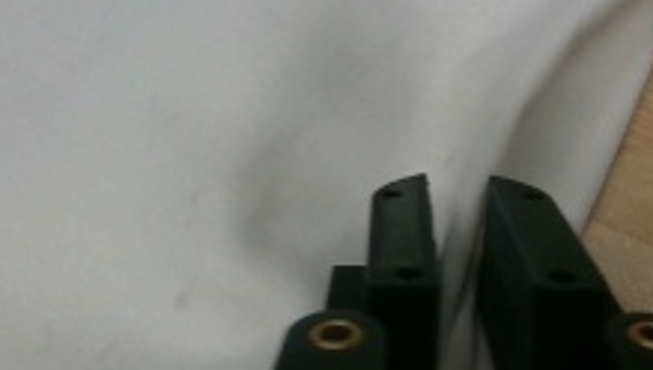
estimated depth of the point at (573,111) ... 4.1 in
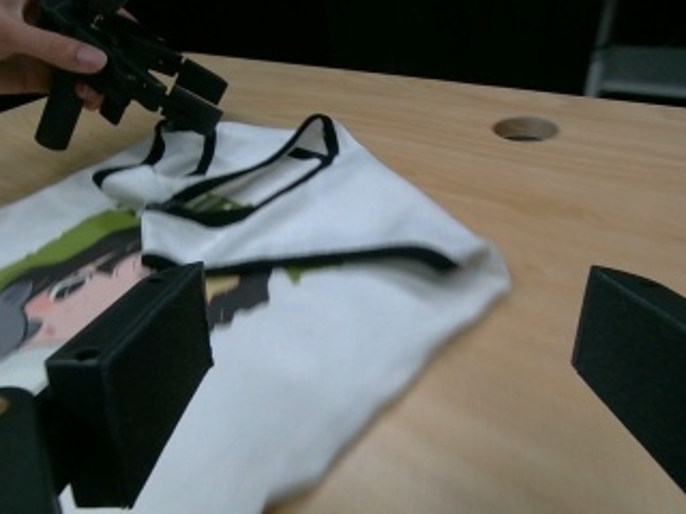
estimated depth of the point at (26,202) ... 13.3 in
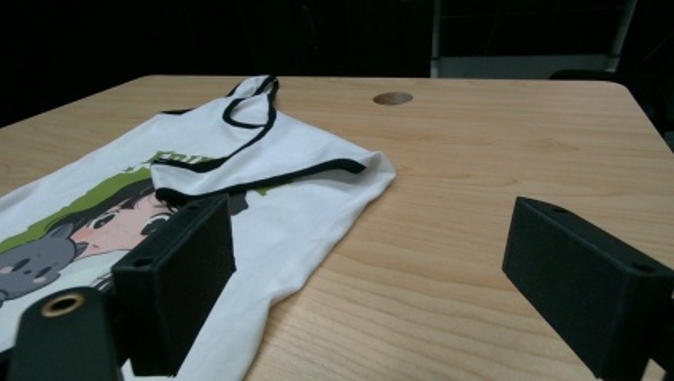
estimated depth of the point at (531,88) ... 16.3 in
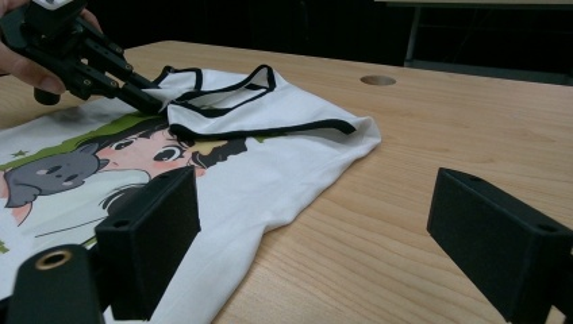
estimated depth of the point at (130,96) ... 11.9 in
